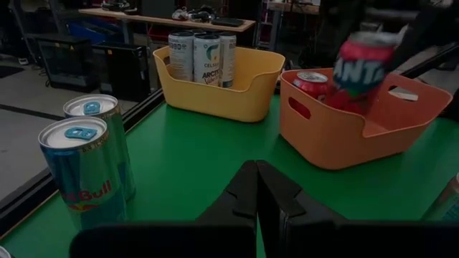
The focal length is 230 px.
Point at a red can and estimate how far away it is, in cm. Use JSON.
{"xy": [367, 49], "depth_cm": 27.9}
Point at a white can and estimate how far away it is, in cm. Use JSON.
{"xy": [206, 41], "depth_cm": 47.7}
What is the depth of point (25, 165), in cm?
152.3
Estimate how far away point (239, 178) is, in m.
0.084
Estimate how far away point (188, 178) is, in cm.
35.4
